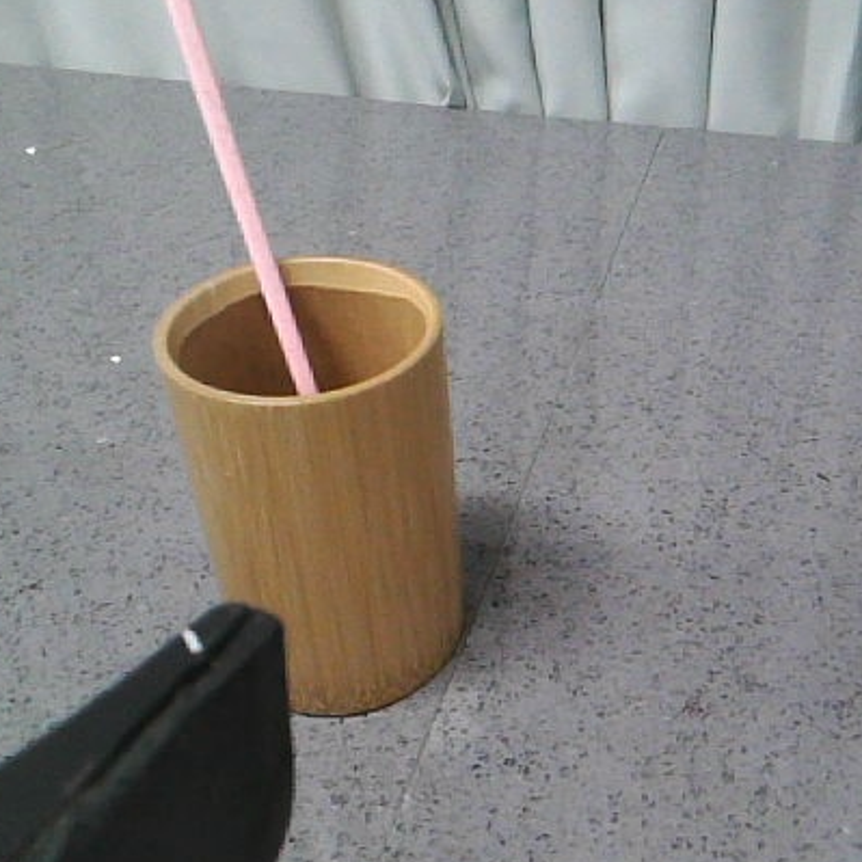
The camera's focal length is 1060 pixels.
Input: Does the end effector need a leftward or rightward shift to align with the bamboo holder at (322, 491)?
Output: left
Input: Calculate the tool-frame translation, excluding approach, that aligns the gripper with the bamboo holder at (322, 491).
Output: 7.8 centimeters to the left, then 6.4 centimeters down
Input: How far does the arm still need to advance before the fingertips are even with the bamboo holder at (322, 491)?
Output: ~17.3 centimeters
